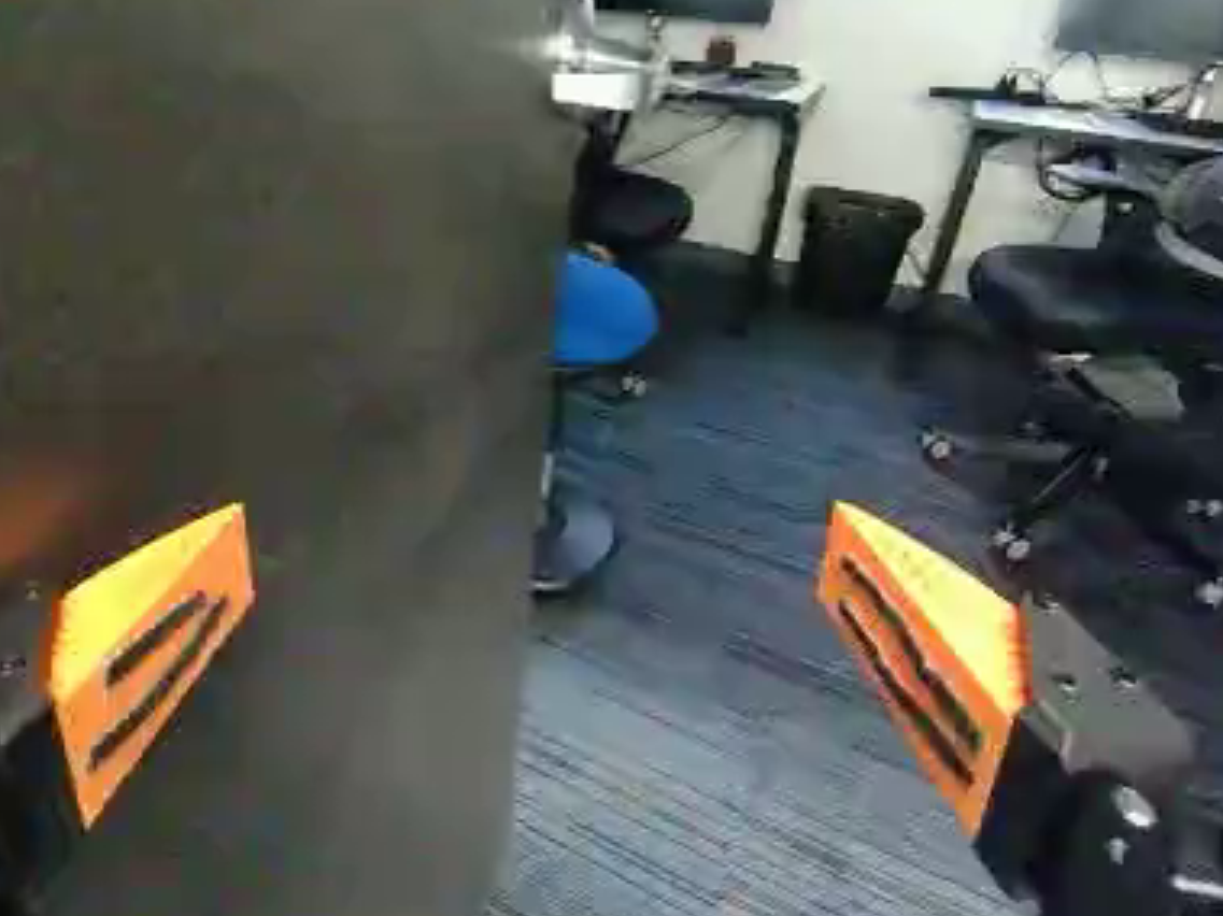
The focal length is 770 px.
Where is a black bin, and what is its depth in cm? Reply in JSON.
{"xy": [859, 230], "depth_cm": 255.8}
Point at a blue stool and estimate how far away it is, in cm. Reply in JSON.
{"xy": [601, 304], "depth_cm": 120.3}
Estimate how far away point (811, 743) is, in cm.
118.0
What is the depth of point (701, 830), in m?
1.050
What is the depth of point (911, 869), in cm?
101.6
